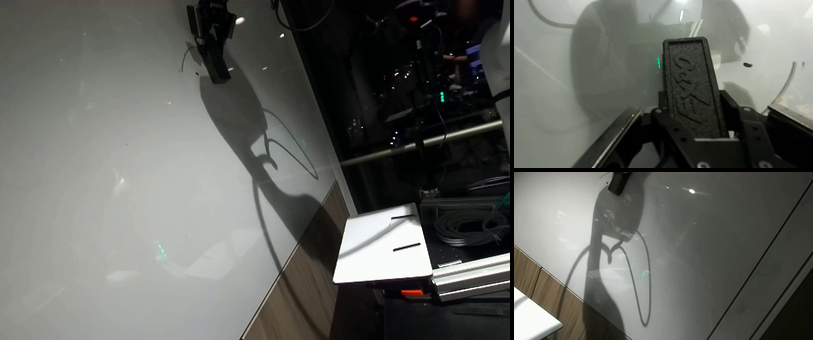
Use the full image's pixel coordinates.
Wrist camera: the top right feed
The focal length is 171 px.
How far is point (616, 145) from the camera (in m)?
0.087
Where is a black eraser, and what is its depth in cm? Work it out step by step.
Position in the image: (690, 77)
Endpoints: (666, 95), (716, 84)
Apparent span = √((716 − 666)² + (95 − 84)²) = 51 px
Actual span ≈ 4.9 cm
Depth = focal length × actual span ÷ apparent span = 171 × 4.9 ÷ 51 = 16.4 cm
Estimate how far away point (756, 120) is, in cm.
11.1
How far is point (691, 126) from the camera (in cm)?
14.1
